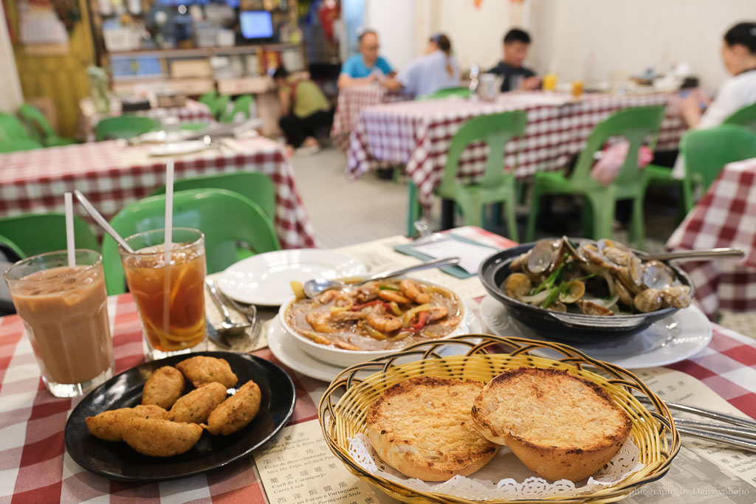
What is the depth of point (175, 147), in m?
2.275
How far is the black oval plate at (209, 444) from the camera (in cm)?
60.7
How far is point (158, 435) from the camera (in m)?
0.570
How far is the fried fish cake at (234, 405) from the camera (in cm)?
61.0
